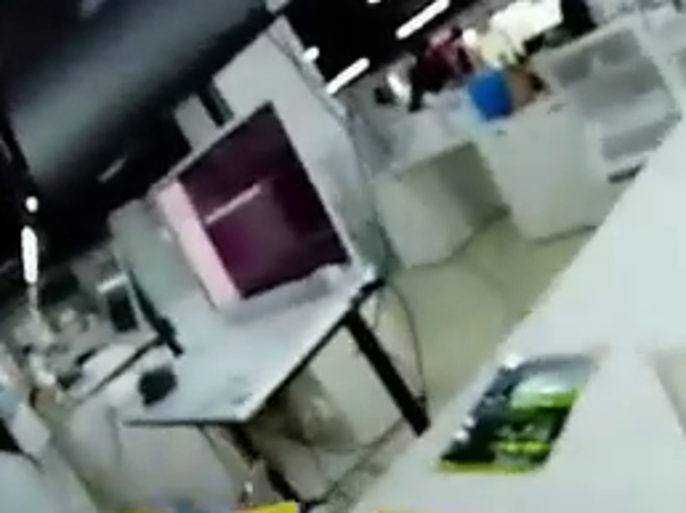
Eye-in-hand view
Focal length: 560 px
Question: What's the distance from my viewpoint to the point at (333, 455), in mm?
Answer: 2102 mm.

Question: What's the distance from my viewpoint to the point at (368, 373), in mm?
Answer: 2102 mm.

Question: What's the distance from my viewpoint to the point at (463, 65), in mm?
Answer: 4855 mm.

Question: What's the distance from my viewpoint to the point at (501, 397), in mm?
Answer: 509 mm.

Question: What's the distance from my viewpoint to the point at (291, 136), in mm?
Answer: 649 mm.

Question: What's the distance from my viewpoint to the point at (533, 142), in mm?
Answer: 2750 mm.

